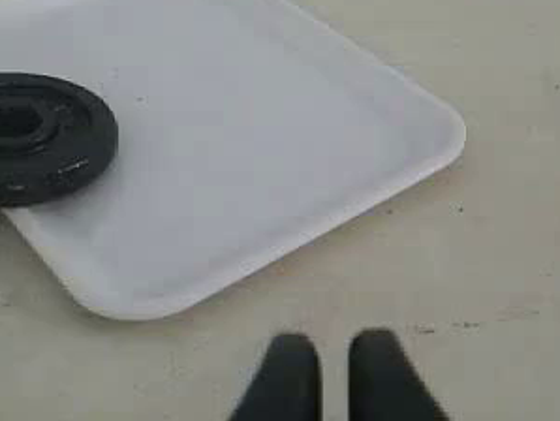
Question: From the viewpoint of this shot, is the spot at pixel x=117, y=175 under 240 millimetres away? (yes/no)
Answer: no

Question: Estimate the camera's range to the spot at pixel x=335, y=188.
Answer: 406 millimetres

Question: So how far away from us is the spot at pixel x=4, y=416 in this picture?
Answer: 321 millimetres

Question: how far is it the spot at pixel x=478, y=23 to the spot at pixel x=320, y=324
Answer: 248 millimetres

